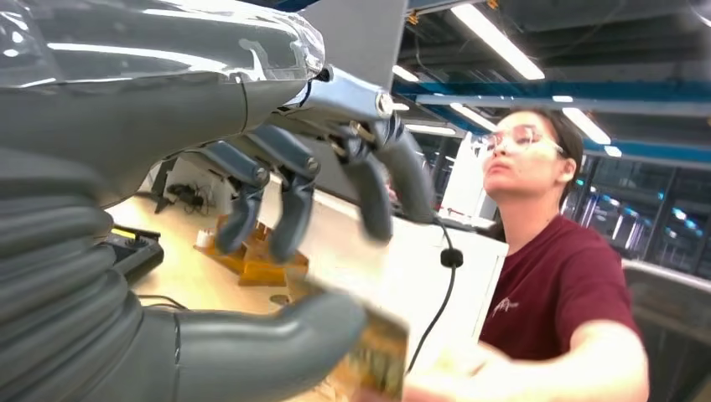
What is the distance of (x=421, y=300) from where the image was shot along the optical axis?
407 mm

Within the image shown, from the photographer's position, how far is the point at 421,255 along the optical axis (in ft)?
1.281

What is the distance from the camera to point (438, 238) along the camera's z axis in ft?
1.308

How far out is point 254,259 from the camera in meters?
0.754
